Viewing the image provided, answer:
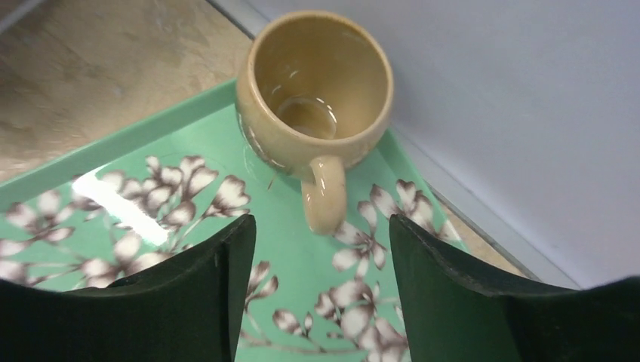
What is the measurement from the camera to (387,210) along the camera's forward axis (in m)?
0.271

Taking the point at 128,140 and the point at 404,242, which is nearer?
the point at 404,242

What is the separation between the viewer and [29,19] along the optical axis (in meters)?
0.249

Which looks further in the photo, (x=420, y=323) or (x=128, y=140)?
(x=128, y=140)

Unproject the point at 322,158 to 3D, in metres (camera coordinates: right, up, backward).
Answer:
(-0.002, 0.016, -0.185)

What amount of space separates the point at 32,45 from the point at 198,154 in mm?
150

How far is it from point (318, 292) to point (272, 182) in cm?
9.1

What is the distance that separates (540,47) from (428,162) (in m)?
0.136

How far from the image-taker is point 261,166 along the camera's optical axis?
0.258 m

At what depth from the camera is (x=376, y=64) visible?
19.8 cm

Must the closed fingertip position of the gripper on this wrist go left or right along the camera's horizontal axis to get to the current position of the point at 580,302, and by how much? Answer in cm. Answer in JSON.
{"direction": "right", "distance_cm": 3.5}

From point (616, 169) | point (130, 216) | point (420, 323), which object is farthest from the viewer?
point (130, 216)

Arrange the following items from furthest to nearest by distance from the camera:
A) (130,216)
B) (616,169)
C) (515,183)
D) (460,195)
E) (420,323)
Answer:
(460,195) → (515,183) → (130,216) → (616,169) → (420,323)

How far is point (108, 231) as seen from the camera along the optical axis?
227 mm

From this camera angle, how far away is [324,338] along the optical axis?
0.241 meters

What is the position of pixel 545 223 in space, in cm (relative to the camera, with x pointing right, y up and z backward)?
(18.5, -3.1, -27.4)

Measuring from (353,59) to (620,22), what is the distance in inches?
5.14

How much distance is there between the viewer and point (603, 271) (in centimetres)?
27.3

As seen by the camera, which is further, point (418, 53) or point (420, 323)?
point (418, 53)

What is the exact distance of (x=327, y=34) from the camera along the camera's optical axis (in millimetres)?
202

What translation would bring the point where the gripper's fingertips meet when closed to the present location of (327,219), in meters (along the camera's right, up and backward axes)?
(0.003, -0.004, -0.038)

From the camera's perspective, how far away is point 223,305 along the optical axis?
0.101m

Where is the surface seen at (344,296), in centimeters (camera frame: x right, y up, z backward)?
(1.4, -8.4, -25.0)

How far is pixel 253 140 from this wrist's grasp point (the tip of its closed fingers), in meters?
0.076

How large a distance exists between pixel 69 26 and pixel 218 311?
0.926ft

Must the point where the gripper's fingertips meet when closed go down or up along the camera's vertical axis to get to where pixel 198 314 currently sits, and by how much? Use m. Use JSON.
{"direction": "down", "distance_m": 0.017}

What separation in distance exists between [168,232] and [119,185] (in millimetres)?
49
